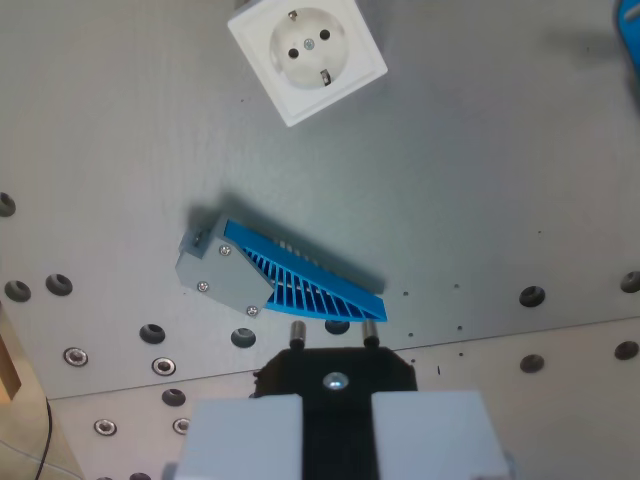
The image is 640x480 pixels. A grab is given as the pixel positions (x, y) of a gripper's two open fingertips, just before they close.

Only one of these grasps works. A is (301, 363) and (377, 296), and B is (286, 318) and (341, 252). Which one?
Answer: B

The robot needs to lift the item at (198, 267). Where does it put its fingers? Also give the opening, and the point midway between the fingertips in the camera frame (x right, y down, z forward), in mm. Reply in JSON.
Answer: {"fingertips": [[263, 311], [308, 245]], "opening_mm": 61, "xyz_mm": [-25, 18, 412]}

